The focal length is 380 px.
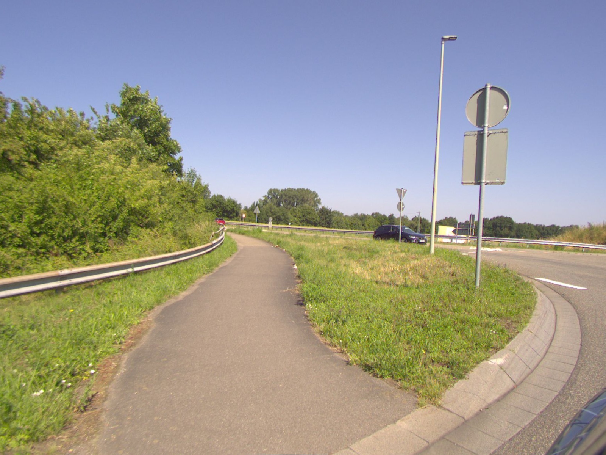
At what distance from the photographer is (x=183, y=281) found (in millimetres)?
8085

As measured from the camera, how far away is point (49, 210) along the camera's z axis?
887 centimetres

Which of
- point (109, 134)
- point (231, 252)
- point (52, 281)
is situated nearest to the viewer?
point (52, 281)

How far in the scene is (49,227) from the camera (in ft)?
29.0

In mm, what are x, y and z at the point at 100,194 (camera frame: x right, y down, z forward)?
(-5715, -902, 10429)

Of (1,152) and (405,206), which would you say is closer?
(1,152)

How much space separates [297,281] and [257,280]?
39.5 inches

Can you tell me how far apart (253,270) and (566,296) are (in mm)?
7500

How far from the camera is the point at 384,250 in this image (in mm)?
17273

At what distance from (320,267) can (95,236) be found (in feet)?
22.1

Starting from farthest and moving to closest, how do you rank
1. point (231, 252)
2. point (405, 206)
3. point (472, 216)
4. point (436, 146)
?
point (472, 216)
point (405, 206)
point (231, 252)
point (436, 146)

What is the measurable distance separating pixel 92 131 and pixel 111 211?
11401mm

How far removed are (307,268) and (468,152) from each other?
4801mm

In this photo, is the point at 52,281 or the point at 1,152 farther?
the point at 1,152

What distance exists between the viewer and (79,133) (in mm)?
18101

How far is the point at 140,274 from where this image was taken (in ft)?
30.2

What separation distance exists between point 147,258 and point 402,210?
56.3ft

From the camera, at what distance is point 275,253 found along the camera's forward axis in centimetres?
1759

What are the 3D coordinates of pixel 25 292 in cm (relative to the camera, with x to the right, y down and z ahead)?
(-473, 106, 627)

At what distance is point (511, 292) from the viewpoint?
281 inches

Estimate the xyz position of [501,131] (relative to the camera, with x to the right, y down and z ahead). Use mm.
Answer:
(3628, -1681, 6971)

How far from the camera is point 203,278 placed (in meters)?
9.43

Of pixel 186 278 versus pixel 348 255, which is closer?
pixel 186 278
